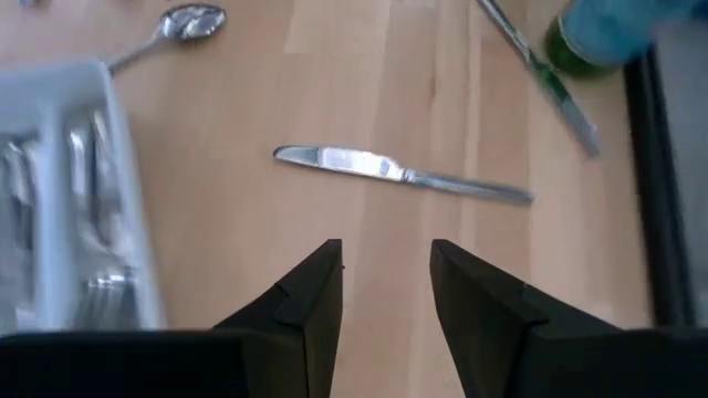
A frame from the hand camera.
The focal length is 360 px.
<question>Estimate depth: the spot at x=368, y=85. Answer in a sentence.</question>
<answer>The spot at x=368, y=85 sits about 0.338 metres away.</answer>
<question>What's the 3D distance the knife at x=398, y=174 to the spot at x=394, y=206? Tell me briefly.</question>
<answer>0.029 metres</answer>
<question>is the camera less than 0.71 metres away from the spot at x=587, y=127
Answer yes or no.</question>
<answer>Yes.</answer>
<question>Could you check which is nearer to the camera, the spot at x=510, y=355 or the knife at x=398, y=174? Tell me briefly.</question>
<answer>the spot at x=510, y=355</answer>
<question>depth from camera for the spot at x=287, y=157
Answer in a sentence.</question>
<answer>The spot at x=287, y=157 sits about 0.309 metres away.</answer>
<question>Tell me the distance from the camera to the spot at x=519, y=222. Tell me briefly.</question>
<answer>Estimated at 0.308 metres.</answer>
